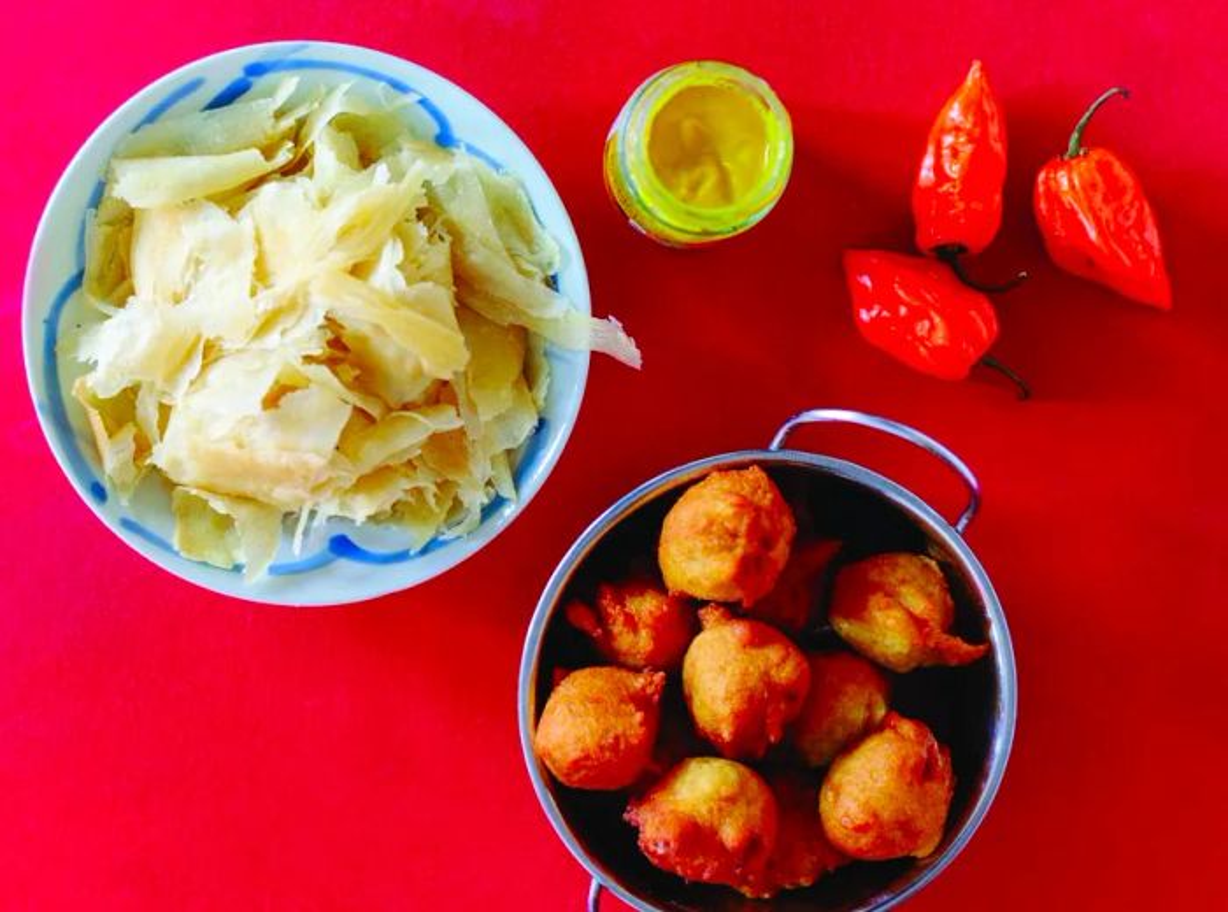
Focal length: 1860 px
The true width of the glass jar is 6 cm.
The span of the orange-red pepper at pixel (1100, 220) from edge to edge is 4 cm.
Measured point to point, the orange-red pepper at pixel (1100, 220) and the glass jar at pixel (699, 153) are 13 cm apart.
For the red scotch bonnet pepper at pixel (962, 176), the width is 3 cm.
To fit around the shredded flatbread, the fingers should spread 16 cm.
